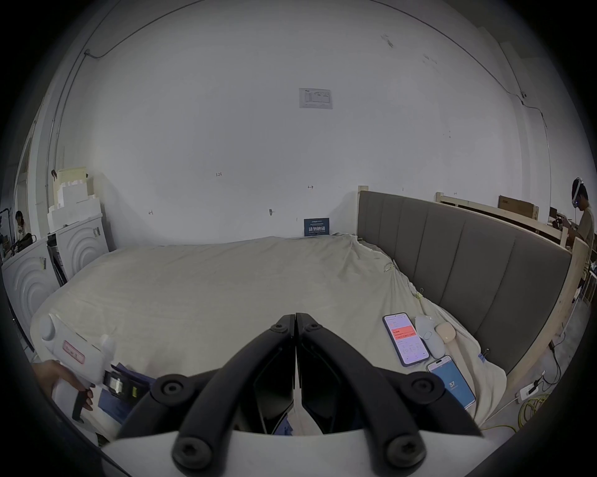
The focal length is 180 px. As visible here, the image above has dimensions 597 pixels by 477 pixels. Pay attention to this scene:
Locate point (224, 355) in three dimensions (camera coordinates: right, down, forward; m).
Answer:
(-0.178, 0.278, 0.338)

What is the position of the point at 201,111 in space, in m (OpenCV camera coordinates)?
(-0.674, -0.889, 0.895)

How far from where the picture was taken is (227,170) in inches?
41.55

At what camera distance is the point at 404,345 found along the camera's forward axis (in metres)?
0.33

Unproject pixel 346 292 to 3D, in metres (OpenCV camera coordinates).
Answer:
(0.157, 0.177, 0.555)

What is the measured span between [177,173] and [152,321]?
3.419ft

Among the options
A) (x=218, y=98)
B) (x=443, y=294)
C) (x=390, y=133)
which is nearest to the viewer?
(x=443, y=294)

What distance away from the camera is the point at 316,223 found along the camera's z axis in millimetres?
1222

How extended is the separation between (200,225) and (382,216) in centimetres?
117.0

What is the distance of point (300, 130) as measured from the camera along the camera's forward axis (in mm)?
1021

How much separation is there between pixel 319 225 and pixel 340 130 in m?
0.68

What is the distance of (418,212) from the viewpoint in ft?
1.74

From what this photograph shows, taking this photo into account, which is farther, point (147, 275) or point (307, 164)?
point (307, 164)

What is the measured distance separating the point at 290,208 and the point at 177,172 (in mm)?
875

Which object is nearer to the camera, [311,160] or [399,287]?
[399,287]

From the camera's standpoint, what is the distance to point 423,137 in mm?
1062

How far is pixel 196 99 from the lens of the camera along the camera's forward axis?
85.5 centimetres

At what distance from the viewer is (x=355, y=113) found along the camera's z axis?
99.8cm

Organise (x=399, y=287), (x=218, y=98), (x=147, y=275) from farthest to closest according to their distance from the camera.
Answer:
(x=218, y=98) → (x=147, y=275) → (x=399, y=287)

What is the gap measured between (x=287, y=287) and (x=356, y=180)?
91.2 cm

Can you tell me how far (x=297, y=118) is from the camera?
39.00 inches

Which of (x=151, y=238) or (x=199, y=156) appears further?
(x=151, y=238)

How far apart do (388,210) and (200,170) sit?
1.17m
